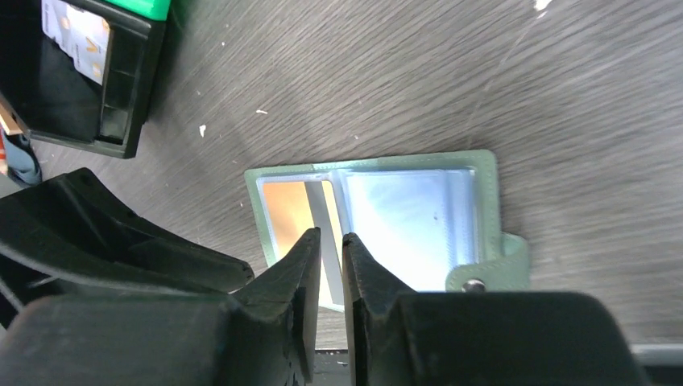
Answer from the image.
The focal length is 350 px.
- Report the depth value at the grey table @ (x=499, y=89).
- 5.8 in
- Measure how far the card holder @ (x=403, y=218) and the spot at pixel (x=424, y=200) are from each other.
- 0.7 in
- In this picture, how far from the camera is the black bin @ (x=122, y=96)?
- 9.4 in
- Could you estimate how far the orange card @ (x=286, y=212) is from the camera?
- 9.3 in
- From the camera's viewpoint, is the spot at pixel (x=389, y=59) closer in than the spot at pixel (x=187, y=277)?
- yes
